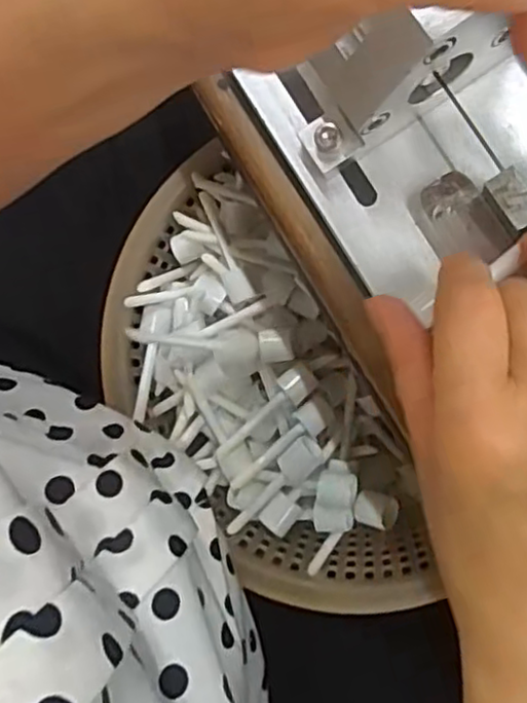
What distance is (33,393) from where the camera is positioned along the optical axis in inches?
15.85

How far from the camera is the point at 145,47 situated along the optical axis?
15.3 cm

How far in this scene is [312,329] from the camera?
0.479 metres

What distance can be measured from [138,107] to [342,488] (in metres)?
0.306

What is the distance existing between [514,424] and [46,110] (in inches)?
5.84

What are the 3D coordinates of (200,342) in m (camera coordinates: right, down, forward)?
(-0.035, -0.010, 0.438)

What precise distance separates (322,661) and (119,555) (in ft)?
0.717

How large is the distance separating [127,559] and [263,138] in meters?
0.179

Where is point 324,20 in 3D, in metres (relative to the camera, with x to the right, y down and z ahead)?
(0.012, -0.064, 0.124)

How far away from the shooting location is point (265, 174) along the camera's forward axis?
288mm

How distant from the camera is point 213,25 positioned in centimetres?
13.2

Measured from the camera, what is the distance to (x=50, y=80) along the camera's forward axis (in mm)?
177

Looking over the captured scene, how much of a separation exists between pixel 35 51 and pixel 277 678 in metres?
0.412

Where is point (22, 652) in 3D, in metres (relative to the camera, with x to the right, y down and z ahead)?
(-0.057, 0.071, 0.199)

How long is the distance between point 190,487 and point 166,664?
4.25 inches

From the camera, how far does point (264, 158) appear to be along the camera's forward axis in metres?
0.286

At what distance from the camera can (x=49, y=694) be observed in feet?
0.635

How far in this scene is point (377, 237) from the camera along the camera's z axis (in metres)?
0.267
